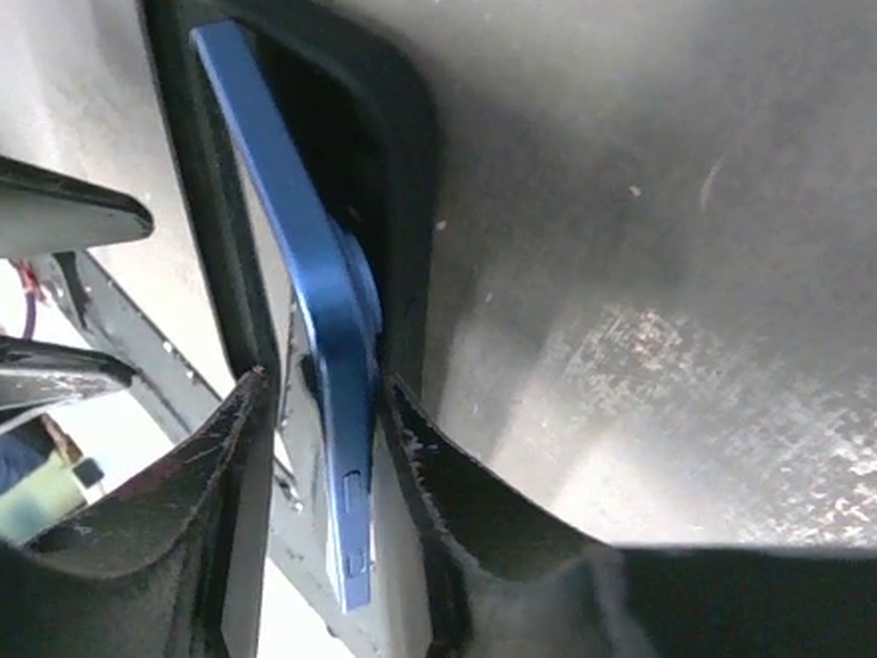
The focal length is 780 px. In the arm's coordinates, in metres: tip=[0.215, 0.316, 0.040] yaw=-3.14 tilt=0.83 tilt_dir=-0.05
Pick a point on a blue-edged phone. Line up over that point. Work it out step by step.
Blue-edged phone: pixel (317, 281)
Going straight down, the gripper lands at: (398, 327)
Error right in the image ≈ 0.005 m (measured parallel to the ground, though from here the point appears left of the landing spot)
Error up in the image ≈ 0.037 m
Image right, in the arm's axes = (cos(yaw), sin(yaw)) = (cos(-3.14), sin(-3.14)) = (-1.000, -0.002)
Image up, in the arm's axes = (-sin(yaw), cos(yaw)) = (0.002, -1.000)
Move = error right · image right + error up · image up = 0.005 · (-1.000, -0.002) + 0.037 · (0.002, -1.000) = (-0.005, -0.037) m
Goal = tip + move = (0.215, 0.316) + (-0.005, -0.037) = (0.210, 0.279) m
Distance to move = √((-0.005)² + (-0.037)²) = 0.037 m
Lined up to begin with (within 0.02 m)? 0.037 ≥ 0.02, so no
